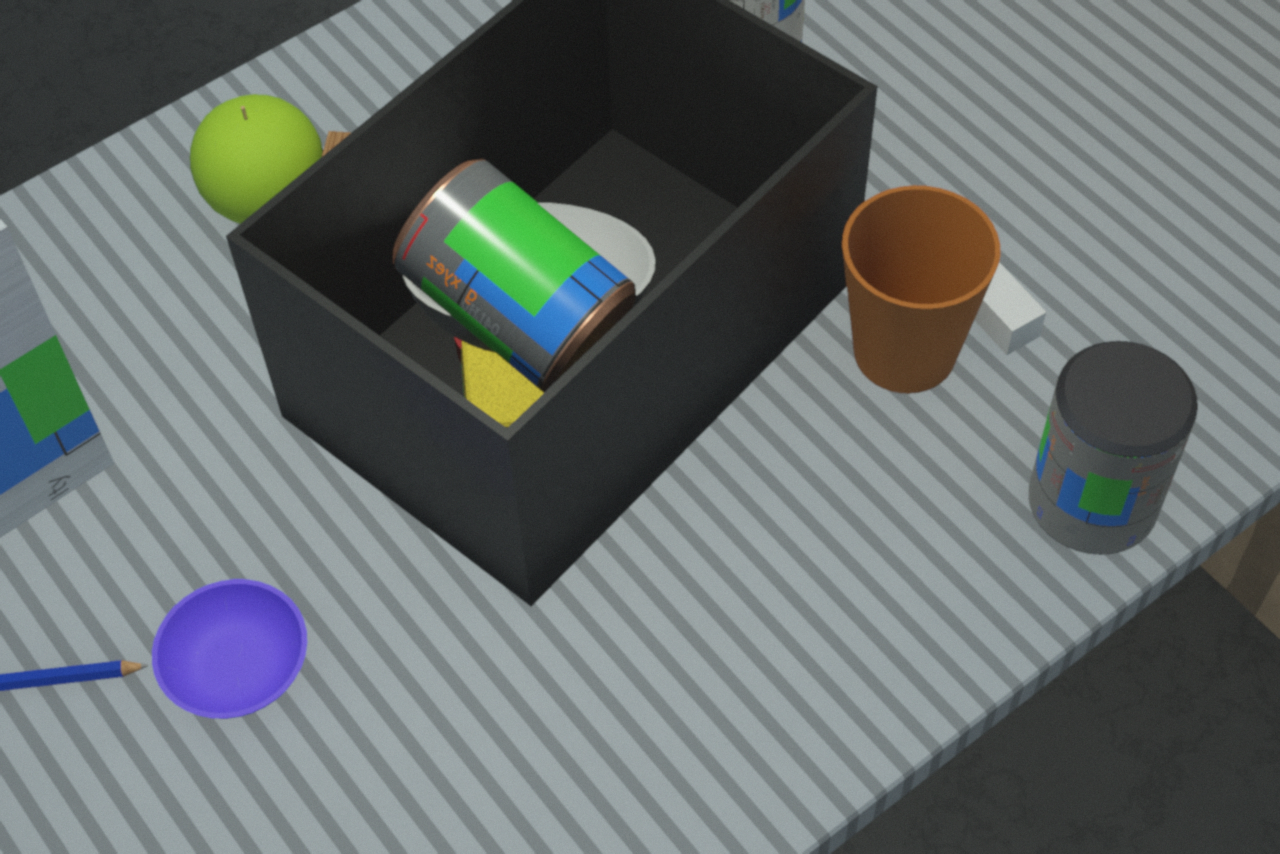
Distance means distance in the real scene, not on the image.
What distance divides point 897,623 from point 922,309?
0.569 ft

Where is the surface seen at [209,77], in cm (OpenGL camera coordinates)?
(-50.1, 40.6, -228.8)

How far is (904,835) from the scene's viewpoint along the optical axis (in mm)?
1759

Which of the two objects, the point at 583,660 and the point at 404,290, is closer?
the point at 583,660

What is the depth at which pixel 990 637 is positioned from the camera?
1079mm

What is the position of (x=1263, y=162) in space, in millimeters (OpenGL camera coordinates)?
(400, 170, -1262)

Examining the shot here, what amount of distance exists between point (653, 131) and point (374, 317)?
0.723 feet

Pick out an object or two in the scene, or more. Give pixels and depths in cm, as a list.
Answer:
- cup (915, 267): 117.0 cm
- bowl (229, 648): 108.1 cm

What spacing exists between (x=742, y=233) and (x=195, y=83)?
55.08 inches

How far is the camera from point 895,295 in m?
1.188

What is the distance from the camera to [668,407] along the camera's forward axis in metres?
1.093

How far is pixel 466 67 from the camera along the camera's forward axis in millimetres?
1110

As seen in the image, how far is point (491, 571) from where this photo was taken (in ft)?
3.610

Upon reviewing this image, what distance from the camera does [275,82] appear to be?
131.9 centimetres

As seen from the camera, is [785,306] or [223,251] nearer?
[785,306]

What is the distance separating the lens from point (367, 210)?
111.1 centimetres

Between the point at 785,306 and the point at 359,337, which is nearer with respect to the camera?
the point at 359,337

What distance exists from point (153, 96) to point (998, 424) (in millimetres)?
1411
